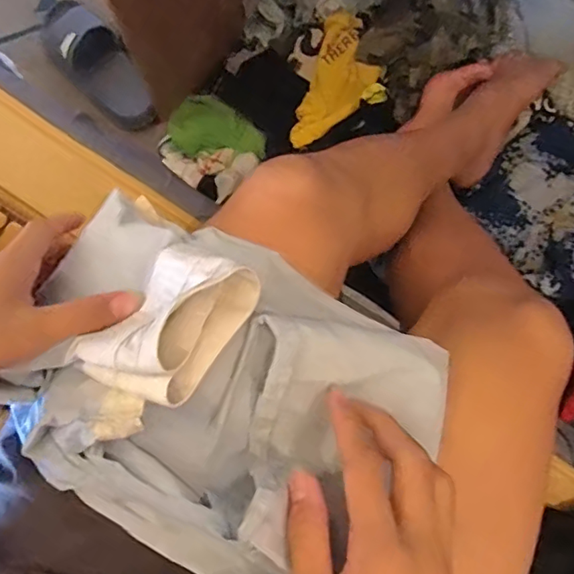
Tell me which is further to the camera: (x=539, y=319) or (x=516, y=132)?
(x=516, y=132)

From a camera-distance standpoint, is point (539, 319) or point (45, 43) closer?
point (539, 319)

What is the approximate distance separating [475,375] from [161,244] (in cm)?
24.4

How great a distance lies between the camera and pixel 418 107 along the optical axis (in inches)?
31.21

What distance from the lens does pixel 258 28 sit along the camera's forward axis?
0.924 m

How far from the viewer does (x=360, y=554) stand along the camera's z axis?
0.862 feet

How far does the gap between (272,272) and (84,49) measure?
798mm

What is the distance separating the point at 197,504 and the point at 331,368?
4.36 inches

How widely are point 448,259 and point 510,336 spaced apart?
0.139 meters

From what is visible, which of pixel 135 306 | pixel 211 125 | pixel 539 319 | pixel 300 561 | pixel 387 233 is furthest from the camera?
pixel 211 125

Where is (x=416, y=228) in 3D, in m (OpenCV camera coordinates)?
(0.148, -0.068, 0.599)

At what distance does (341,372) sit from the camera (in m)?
0.328

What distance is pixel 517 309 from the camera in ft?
1.343

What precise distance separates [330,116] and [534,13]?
34.3 centimetres

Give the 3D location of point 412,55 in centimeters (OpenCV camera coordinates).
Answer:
(19.1, -35.5, 78.8)

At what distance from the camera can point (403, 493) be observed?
11.03 inches

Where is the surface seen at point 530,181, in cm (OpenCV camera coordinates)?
(35.8, -15.6, 76.8)

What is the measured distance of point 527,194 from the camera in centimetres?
77.3

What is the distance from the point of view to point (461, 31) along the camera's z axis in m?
0.787

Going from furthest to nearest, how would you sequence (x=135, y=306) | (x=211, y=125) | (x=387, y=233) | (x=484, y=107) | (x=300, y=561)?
(x=211, y=125), (x=484, y=107), (x=387, y=233), (x=135, y=306), (x=300, y=561)

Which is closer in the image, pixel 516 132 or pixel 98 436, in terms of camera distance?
pixel 98 436

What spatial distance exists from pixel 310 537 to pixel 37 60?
3.463 feet

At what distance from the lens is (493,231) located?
2.653ft
